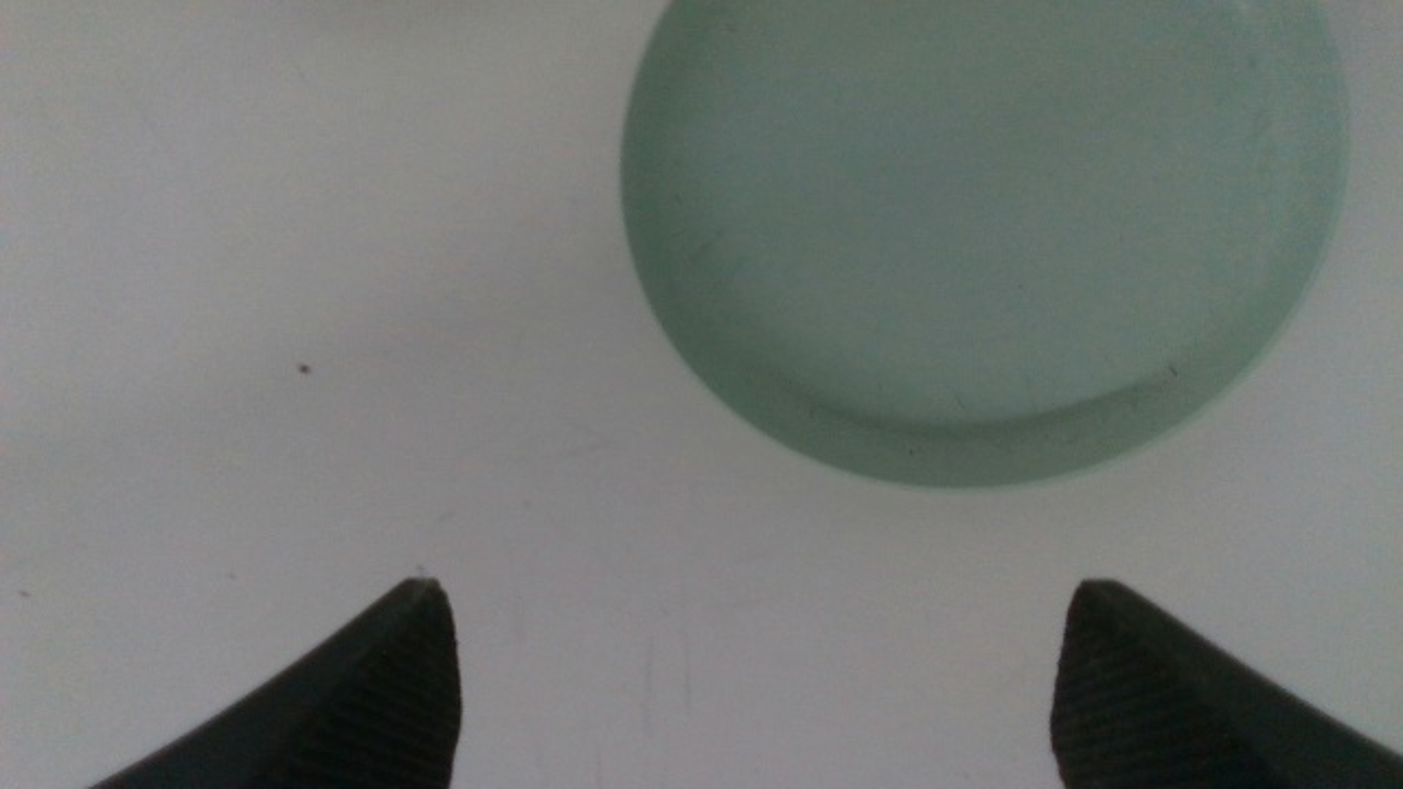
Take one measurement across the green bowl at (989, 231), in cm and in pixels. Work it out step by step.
Physical span ≈ 18.1 cm
Opposite edges: (630, 244), (1325, 244)
Span in pixels = 1325 - 630 = 695 px
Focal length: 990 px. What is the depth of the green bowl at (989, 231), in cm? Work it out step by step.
Distance = focal length * physical span / span in pixels = 990 * 18.1 / 695 = 25.8 cm
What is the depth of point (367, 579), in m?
0.292
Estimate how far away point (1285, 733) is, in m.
0.082
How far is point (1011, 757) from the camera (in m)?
0.256
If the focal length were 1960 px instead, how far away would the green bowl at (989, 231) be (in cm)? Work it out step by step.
Distance = focal length * physical span / span in pixels = 1960 * 18.1 / 695 = 51.0 cm
